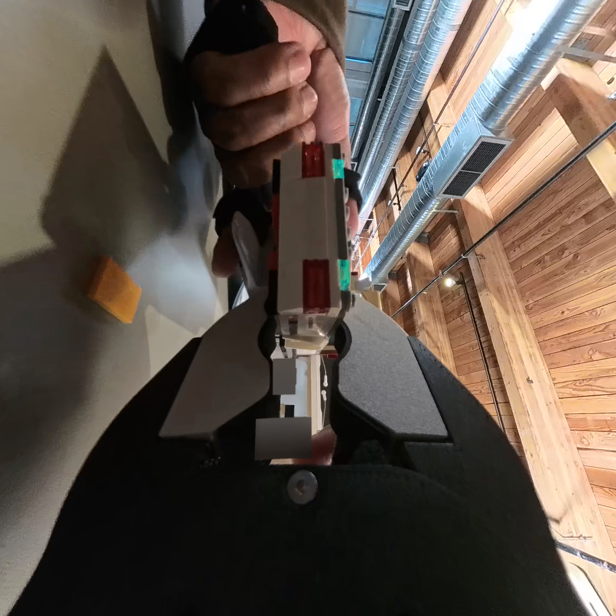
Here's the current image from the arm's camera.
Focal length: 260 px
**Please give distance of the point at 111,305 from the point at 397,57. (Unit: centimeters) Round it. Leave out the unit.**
601

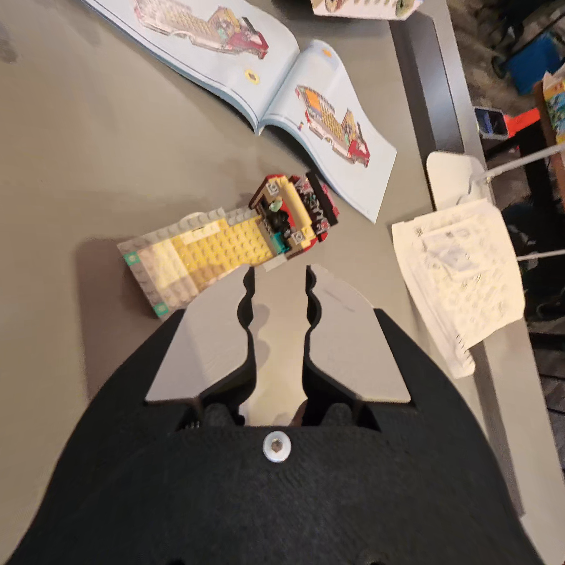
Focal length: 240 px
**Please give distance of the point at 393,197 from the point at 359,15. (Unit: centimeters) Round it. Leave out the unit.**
22

